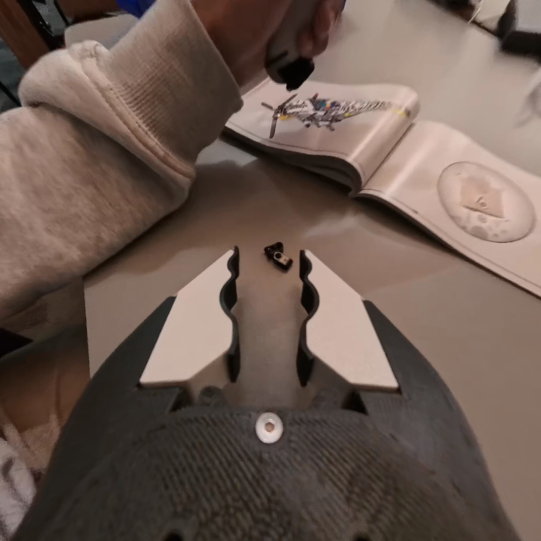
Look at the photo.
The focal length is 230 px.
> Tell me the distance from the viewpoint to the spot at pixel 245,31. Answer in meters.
About 0.138 m.
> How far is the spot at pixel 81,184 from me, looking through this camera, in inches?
About 6.0 in.
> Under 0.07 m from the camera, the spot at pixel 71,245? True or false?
False.
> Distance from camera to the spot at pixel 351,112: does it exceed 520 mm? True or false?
False.
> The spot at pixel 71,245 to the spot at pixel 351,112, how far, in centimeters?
About 26.7 cm.
